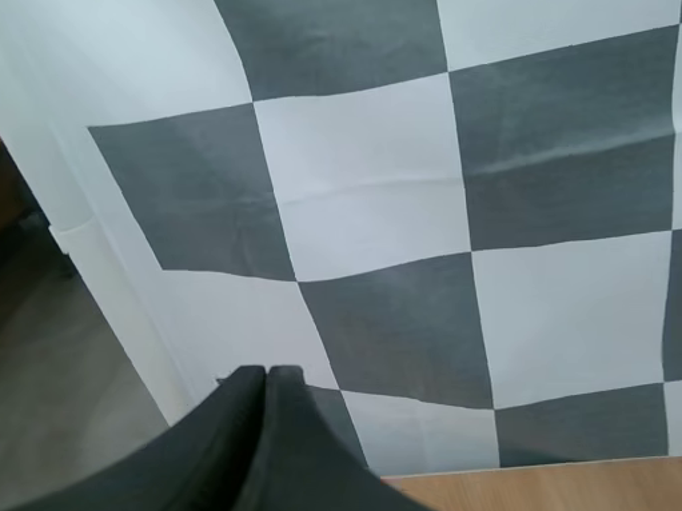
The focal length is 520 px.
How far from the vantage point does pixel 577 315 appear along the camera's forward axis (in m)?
0.47

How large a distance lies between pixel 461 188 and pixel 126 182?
0.29 metres

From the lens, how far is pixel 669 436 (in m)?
0.50

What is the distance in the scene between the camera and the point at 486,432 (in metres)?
0.53

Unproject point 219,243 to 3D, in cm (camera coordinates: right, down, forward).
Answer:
(-11.1, -1.1, 47.0)

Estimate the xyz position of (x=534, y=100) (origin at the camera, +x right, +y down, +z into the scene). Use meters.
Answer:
(0.143, -0.115, 0.388)

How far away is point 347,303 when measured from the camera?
18.83 inches

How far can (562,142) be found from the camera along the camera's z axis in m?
0.40

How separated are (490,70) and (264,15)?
0.17m

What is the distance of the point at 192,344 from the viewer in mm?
573

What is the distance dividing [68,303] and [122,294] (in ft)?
7.44

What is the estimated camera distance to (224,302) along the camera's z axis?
20.24 inches

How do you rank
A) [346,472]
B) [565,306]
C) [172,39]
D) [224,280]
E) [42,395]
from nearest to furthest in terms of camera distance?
[346,472], [172,39], [565,306], [224,280], [42,395]

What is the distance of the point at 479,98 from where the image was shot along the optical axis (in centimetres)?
38.9

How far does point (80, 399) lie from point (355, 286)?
181.1 cm

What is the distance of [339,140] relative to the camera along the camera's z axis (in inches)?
16.28

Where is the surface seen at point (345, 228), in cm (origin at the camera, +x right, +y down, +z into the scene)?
(0.3, -2.3, 44.6)

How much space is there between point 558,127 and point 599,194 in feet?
0.22

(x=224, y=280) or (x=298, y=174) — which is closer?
(x=298, y=174)

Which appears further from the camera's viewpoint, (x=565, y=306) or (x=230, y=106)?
(x=565, y=306)

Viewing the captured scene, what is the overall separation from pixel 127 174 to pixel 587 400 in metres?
0.47

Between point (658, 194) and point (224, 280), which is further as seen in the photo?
point (224, 280)

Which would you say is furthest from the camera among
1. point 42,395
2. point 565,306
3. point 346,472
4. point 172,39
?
point 42,395
